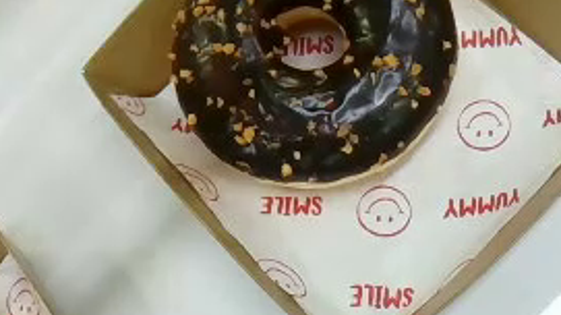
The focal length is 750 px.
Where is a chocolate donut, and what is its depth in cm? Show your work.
Location: (284, 123)
Opposite edges: (172, 50), (456, 50)
Span in the image = 456 − 172 = 284 px
Actual span ≈ 9.0 cm
Distance from the camera = focal length × actual span ÷ span in the image = 750 × 9.0 ÷ 284 = 23.8 cm
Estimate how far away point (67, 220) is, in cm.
26.9
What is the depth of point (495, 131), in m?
0.23
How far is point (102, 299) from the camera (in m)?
0.26
